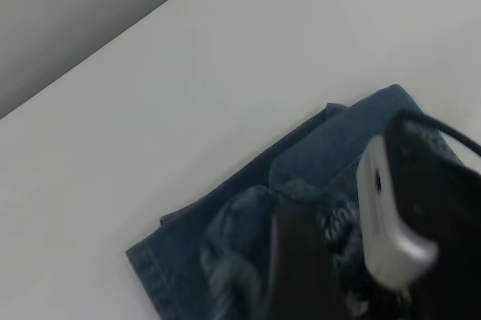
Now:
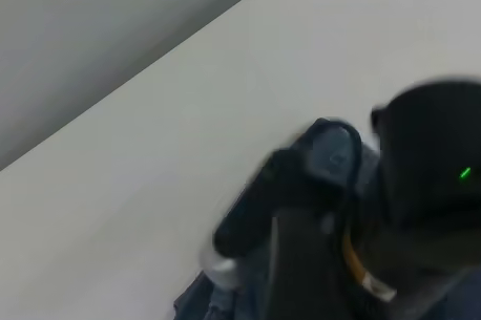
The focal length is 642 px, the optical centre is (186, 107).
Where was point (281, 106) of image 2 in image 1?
[318, 36]
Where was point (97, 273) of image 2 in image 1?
[109, 228]
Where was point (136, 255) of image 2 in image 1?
[152, 208]
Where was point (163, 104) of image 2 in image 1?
[180, 34]
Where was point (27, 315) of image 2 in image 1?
[32, 274]
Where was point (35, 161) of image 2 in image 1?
[36, 100]
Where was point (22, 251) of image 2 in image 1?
[24, 202]
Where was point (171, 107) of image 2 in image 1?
[190, 38]
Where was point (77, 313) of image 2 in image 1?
[87, 273]
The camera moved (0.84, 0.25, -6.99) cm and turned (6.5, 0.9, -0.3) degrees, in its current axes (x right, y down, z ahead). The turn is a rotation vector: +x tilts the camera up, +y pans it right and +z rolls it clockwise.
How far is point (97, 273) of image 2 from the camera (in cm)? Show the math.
Match in image 1: (109, 228)
Lens distortion: small
With the camera's turn undone = (109, 228) rotated by (-6.5, -0.9, 0.3) degrees = (96, 305)
Shift in y = 305 - 273 = 32 px
Pixels from centre = 305 - 107 = 198 px
Depth = (focal length * move down - pixels from centre * move ahead) / shift = (642 * 0.25 - 198 * (-6.99)) / 32 = (160.5 - (-1384.02)) / 32 = 1544.52 / 32 = 48.3 cm
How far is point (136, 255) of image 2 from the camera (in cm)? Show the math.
Match in image 1: (152, 208)
Lens distortion: small
With the camera's turn undone = (152, 208) rotated by (-6.5, -0.9, 0.3) degrees = (140, 284)
Shift in y = 284 - 255 = 29 px
Pixels from centre = 284 - 107 = 177 px
Depth = (focal length * move down - pixels from centre * move ahead) / shift = (642 * 0.25 - 177 * (-6.99)) / 29 = (160.5 - (-1237.23)) / 29 = 1397.73 / 29 = 48.2 cm
